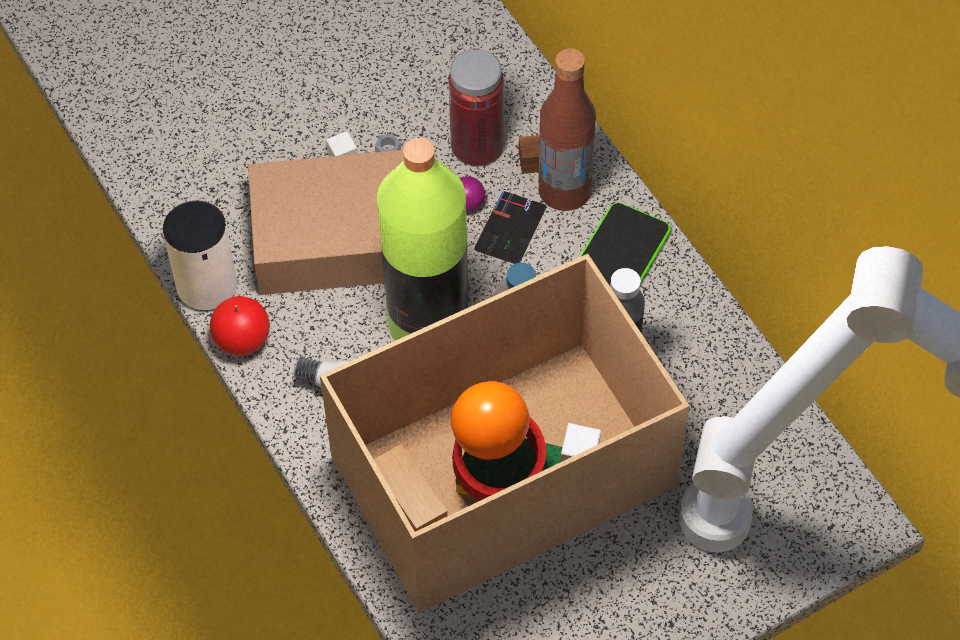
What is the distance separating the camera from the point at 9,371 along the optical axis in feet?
10.451

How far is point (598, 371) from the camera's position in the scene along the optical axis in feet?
7.647

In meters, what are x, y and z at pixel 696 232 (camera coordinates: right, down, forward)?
(0.326, -0.132, 3.301)

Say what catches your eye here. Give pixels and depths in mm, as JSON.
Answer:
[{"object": "bottle", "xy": [422, 241], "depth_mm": 2160}, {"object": "nut", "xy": [387, 141], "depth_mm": 2489}]

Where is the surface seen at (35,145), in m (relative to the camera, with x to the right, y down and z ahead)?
(-0.689, -0.270, 3.399)

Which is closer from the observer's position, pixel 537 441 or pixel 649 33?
pixel 537 441

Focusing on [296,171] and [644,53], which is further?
[644,53]

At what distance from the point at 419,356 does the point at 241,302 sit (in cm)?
23.3

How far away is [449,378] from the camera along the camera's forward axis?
2263 mm

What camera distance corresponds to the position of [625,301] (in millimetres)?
2245

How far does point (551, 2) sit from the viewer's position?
3.539 metres

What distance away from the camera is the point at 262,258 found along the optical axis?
2.339 m

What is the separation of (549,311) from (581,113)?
0.220m

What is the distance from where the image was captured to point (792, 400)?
1962 mm

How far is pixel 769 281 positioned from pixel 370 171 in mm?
1022

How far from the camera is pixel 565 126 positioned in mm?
2318

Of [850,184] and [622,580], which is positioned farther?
[850,184]

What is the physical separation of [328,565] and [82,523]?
0.352 m
